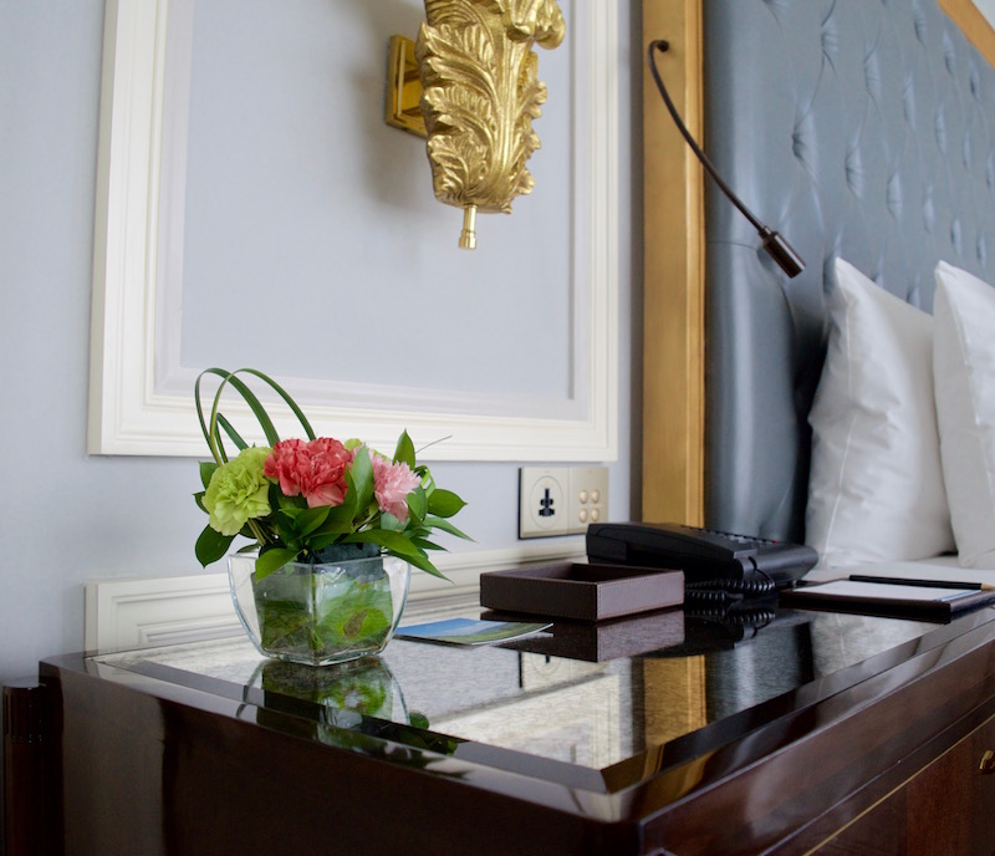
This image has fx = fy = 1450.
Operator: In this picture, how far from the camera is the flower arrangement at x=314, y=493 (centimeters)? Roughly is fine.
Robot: 120 centimeters
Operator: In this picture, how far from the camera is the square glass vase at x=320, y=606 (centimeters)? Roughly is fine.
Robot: 120 centimeters
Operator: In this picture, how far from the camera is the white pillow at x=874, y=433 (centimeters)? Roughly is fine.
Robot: 202 centimeters
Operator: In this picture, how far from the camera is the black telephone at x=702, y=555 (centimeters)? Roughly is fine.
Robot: 157 centimeters
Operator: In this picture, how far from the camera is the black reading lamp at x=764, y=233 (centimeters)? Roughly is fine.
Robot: 194 centimeters
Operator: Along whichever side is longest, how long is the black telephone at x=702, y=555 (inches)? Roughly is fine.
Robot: 10 inches
